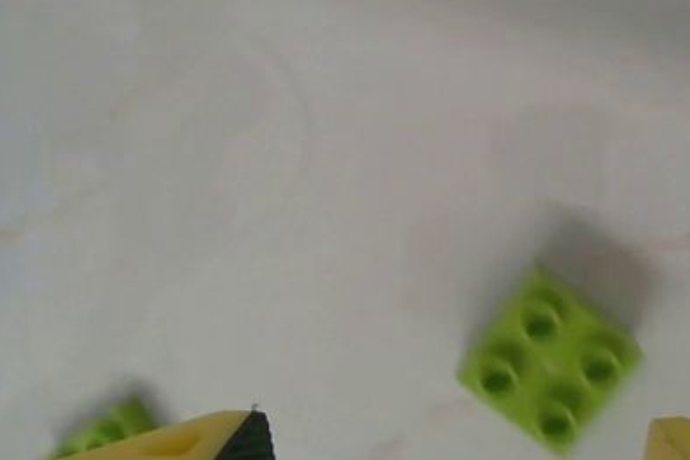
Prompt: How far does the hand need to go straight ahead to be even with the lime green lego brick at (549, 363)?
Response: Looks like 0.056 m.

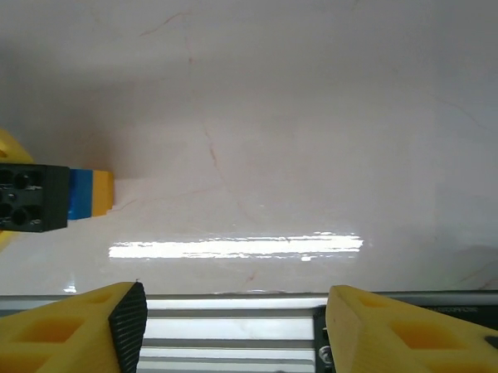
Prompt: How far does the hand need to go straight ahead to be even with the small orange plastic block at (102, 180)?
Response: Looks like 0.159 m.

